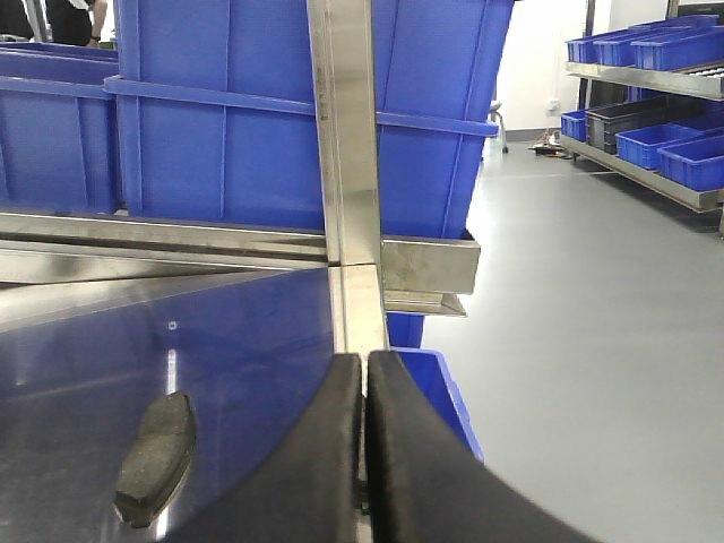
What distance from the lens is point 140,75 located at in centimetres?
65.1

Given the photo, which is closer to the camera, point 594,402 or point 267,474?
point 267,474

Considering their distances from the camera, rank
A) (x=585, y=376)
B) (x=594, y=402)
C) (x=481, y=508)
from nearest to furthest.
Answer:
(x=481, y=508), (x=594, y=402), (x=585, y=376)

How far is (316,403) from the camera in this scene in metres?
0.099

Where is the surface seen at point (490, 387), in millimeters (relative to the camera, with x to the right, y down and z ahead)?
(416, 435, 1813)

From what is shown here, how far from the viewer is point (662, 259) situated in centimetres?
270.8

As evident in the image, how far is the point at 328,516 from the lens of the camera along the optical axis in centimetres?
6.5

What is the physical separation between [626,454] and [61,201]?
1478mm

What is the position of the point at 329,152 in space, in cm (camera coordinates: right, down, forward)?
(-3.5, -11.0, 60.8)

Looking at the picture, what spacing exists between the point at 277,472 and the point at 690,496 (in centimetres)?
162.5

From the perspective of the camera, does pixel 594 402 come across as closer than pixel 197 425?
No

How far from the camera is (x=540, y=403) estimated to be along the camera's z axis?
1.729 m

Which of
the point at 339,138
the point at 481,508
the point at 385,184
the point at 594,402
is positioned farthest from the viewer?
the point at 594,402

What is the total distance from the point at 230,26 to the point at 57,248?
0.320m

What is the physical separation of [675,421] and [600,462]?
1.036 ft

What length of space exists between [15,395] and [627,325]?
215.4cm

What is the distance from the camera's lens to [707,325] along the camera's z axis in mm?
2131

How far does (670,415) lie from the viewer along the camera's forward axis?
5.398ft

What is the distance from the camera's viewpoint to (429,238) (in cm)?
71.7

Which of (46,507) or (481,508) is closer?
(481,508)

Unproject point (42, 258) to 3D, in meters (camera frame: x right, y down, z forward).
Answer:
(-0.358, 0.006, 0.631)

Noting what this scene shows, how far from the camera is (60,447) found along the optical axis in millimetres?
372

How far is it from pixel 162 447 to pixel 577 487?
4.384 ft
